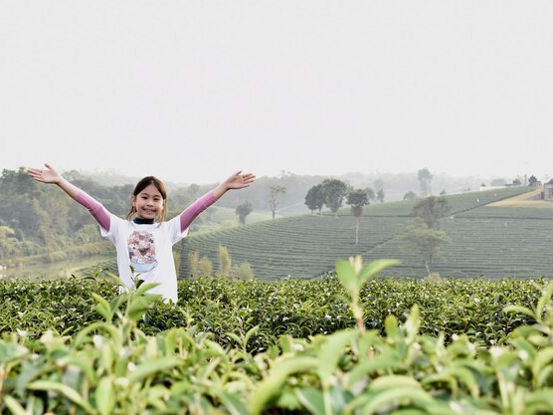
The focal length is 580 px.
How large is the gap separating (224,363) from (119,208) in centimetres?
7760

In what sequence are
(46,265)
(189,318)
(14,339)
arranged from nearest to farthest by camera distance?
(14,339) < (189,318) < (46,265)

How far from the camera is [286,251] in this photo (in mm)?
77737

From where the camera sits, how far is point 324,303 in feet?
14.7

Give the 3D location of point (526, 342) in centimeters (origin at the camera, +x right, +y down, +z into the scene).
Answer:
(56, 30, 129)

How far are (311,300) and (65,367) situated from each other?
141 inches

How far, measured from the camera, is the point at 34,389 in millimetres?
1190

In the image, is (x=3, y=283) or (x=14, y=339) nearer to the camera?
(x=14, y=339)

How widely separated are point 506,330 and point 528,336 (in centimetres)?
279

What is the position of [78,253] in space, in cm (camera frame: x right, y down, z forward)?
(-2700, 624, 7908)

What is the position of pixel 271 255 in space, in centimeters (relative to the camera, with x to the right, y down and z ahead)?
(-72, 638, 7697)

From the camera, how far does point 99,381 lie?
1.14 m

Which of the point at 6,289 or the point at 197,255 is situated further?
the point at 197,255

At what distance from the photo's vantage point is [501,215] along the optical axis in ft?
254

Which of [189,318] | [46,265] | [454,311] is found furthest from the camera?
[46,265]

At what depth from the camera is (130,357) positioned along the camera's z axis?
132cm

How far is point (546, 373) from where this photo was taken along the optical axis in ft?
3.78

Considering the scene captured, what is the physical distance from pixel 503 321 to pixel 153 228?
8.62ft

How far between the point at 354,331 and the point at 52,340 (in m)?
0.76

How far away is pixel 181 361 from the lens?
1.24m

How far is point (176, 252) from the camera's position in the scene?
72086mm

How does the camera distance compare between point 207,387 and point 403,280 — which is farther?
point 403,280

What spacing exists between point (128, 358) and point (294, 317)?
2767 mm
